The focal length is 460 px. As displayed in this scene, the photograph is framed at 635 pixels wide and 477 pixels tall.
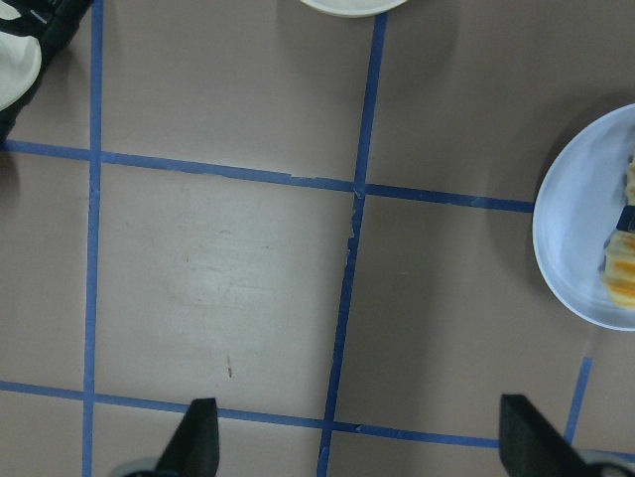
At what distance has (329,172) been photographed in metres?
0.417

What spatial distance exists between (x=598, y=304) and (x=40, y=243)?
52.7cm

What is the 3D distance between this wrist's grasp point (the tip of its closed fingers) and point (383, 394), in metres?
0.318

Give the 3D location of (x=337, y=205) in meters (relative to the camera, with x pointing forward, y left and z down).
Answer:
(0.422, -0.015, -0.030)

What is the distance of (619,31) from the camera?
0.387 meters

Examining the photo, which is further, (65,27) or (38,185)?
(38,185)

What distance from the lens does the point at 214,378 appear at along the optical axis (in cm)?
45.9

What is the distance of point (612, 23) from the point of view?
15.21 inches

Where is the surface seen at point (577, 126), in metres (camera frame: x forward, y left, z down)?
(0.404, -0.226, -0.098)

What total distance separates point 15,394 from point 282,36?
0.441 meters

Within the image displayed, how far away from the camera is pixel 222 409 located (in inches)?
18.35

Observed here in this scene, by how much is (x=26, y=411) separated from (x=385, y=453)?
0.373 m

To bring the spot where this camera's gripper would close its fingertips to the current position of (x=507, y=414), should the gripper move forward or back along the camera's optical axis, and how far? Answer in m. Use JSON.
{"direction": "back", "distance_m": 0.021}

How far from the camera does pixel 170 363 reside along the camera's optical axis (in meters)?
0.457

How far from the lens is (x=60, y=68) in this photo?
15.93 inches

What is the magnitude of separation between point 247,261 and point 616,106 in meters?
0.358

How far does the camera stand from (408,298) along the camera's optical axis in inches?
17.26

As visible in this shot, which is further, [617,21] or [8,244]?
[8,244]

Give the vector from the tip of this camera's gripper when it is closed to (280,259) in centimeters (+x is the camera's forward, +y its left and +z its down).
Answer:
(27.4, 5.1, -3.8)

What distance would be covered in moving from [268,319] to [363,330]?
0.093 metres

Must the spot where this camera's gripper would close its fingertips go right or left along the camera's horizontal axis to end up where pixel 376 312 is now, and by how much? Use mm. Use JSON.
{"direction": "right", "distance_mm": 41}

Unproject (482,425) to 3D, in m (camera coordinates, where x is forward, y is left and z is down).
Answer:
(0.463, -0.162, 0.190)

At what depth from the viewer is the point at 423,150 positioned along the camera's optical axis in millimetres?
411

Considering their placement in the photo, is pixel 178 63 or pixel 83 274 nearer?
pixel 178 63

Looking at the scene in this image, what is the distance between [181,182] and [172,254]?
7.0 centimetres
